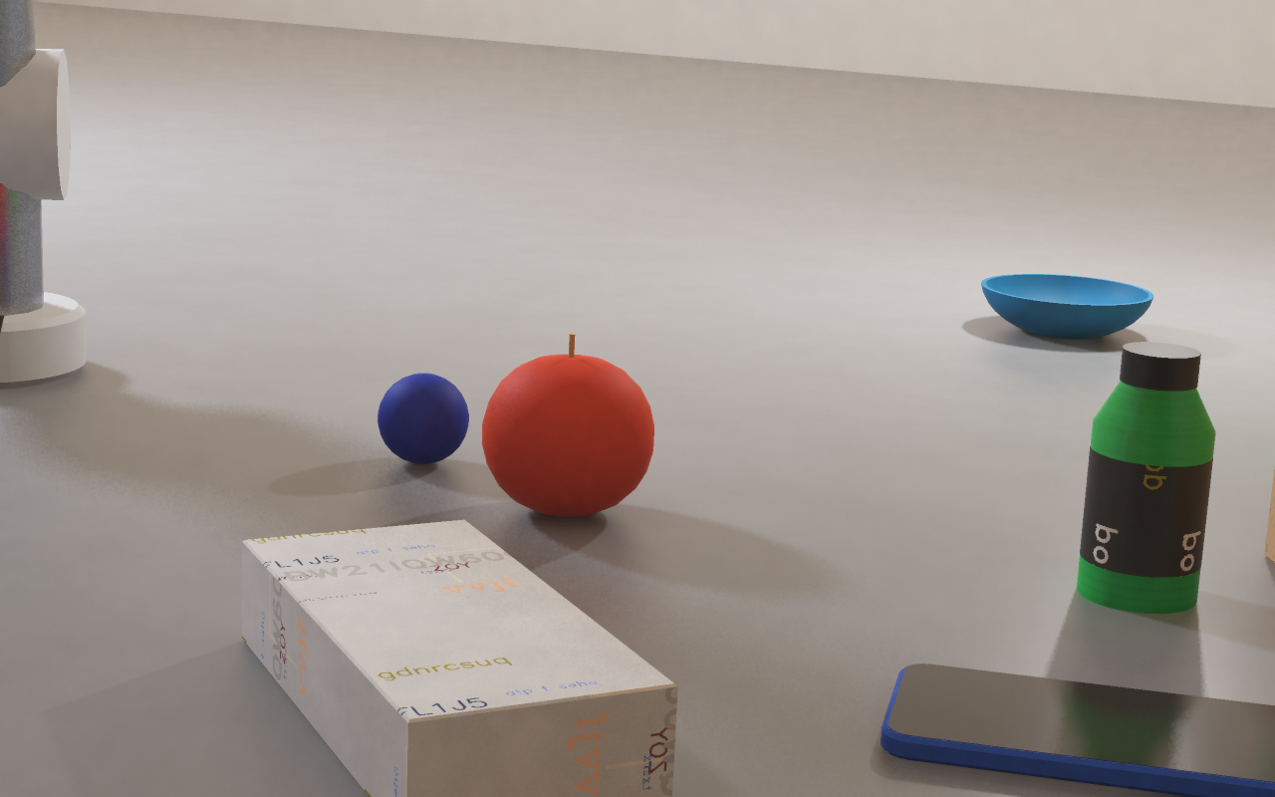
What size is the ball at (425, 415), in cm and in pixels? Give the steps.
Actual span ≈ 4.2 cm
Endpoints: (390, 450), (455, 386)
Apparent span = √((455 - 390)² + (450 - 386)²) = 91 px
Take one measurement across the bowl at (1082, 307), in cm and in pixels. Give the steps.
Actual span ≈ 10.0 cm
Endpoints: (987, 301), (1145, 312)
Apparent span = √((1145 - 987)² + (312 - 301)²) = 158 px
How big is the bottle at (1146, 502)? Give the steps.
Actual span ≈ 10.6 cm
Endpoints: (1135, 612), (1162, 343)
Apparent span = √((1162 - 1135)² + (612 - 343)²) = 270 px
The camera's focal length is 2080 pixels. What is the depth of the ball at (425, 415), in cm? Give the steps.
Depth = focal length × actual span / apparent span = 2080 × 4.2 / 91 = 96.0 cm
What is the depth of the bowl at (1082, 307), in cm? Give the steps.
Depth = focal length × actual span / apparent span = 2080 × 10.0 / 158 = 131.6 cm
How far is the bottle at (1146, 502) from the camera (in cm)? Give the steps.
Depth = focal length × actual span / apparent span = 2080 × 10.6 / 270 = 81.7 cm
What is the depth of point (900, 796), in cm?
63.3
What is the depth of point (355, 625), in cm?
65.1
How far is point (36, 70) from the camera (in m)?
1.07
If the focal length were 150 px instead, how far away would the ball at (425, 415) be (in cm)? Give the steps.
Depth = focal length × actual span / apparent span = 150 × 4.2 / 91 = 6.9 cm
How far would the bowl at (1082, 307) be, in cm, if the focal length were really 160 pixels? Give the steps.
Depth = focal length × actual span / apparent span = 160 × 10.0 / 158 = 10.1 cm
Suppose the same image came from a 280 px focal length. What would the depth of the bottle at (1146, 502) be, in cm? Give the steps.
Depth = focal length × actual span / apparent span = 280 × 10.6 / 270 = 11.0 cm
